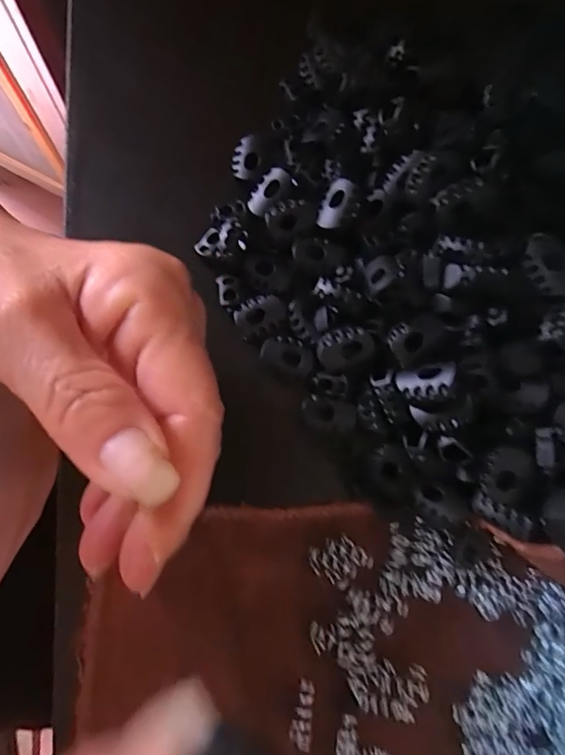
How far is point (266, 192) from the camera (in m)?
0.198
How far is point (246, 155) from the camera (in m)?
0.202
